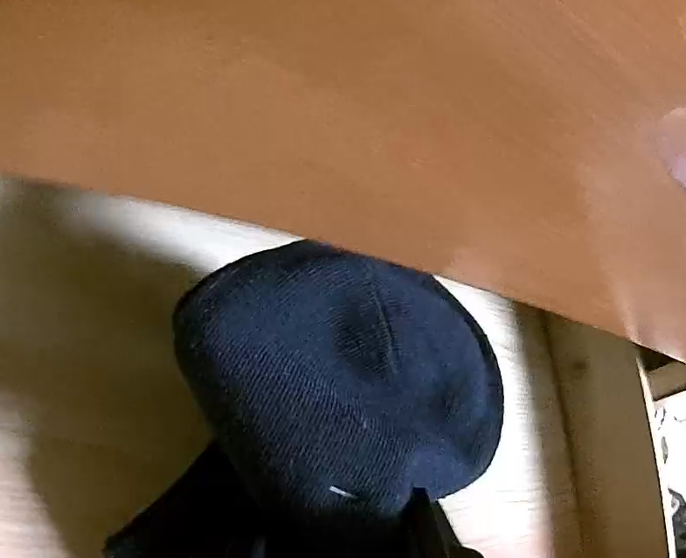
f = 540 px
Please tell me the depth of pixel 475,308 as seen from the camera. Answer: 33.8 cm from the camera.
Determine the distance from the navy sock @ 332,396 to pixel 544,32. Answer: roughly 9.1 cm
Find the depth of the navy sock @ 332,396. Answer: Maybe 12.5 cm.
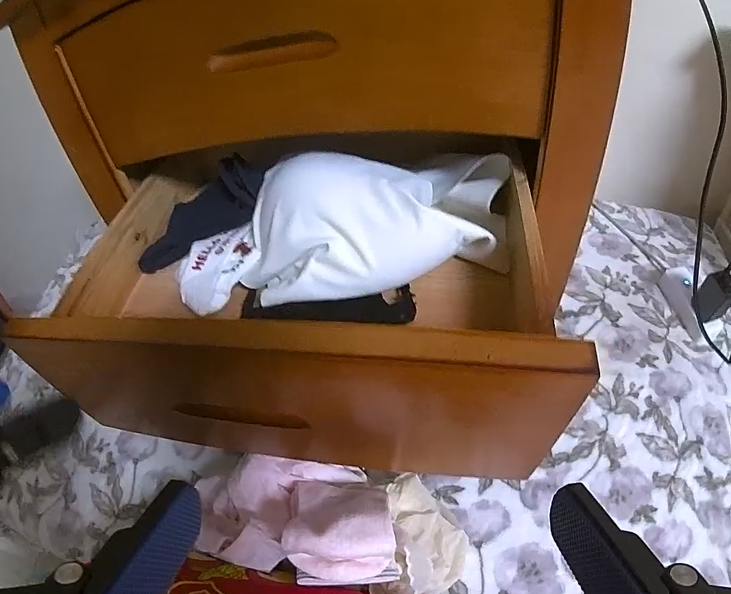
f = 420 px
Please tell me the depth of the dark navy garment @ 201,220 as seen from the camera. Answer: 38.6 cm from the camera.
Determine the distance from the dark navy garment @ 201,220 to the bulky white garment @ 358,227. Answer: roughly 18.5 cm
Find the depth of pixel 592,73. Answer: Maybe 21.8 cm.
